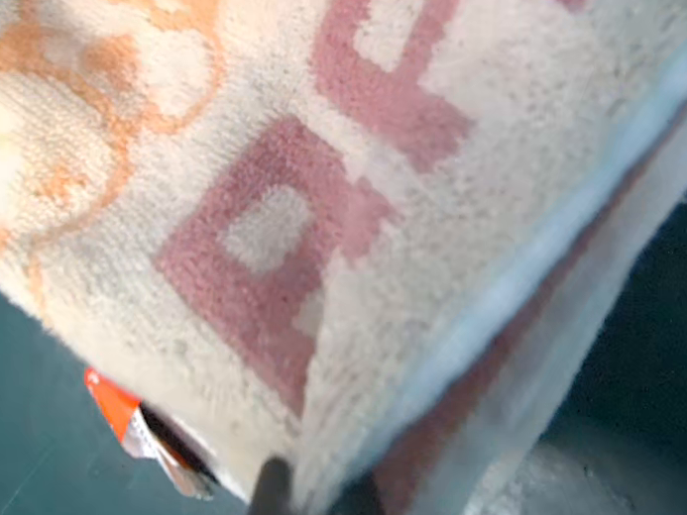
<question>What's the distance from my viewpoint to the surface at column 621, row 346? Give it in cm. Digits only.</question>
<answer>13.1</answer>
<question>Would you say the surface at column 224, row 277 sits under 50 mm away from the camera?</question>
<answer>No.</answer>
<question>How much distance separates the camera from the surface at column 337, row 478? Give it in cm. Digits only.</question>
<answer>8.8</answer>
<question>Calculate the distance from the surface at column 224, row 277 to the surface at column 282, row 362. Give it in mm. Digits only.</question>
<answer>16</answer>
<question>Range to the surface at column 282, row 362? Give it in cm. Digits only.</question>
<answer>10.8</answer>
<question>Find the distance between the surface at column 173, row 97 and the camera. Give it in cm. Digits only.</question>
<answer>11.9</answer>
